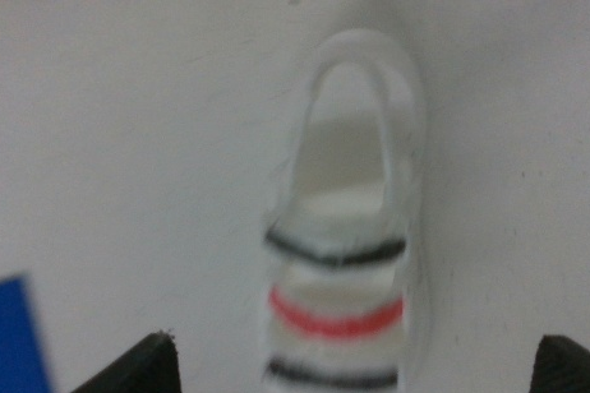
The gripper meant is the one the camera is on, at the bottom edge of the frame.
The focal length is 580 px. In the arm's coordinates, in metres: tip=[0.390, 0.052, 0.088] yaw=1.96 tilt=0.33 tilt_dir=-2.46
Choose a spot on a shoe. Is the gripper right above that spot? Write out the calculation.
Shoe: at (344, 255)
Going straight down, the gripper lands at: (355, 340)
Error right in the picture ≈ -0.004 m
Error up in the picture ≈ 0.022 m
Picture right, in the arm's axes = (cos(yaw), sin(yaw)) = (cos(1.96), sin(1.96)) = (-0.379, 0.925)
Picture up, in the arm's axes = (-sin(yaw), cos(yaw)) = (-0.925, -0.379)
Move = error right · picture right + error up · picture up = -0.004 · (-0.379, 0.925) + 0.022 · (-0.925, -0.379) = (-0.019, -0.012) m
New position = tip + move = (0.390, 0.052) + (-0.019, -0.012) = (0.371, 0.040) m
Distance to move = √((-0.019)² + (-0.012)²) = 0.022 m
Lined up (within 0.02 m)? 0.022 ≥ 0.02, so no
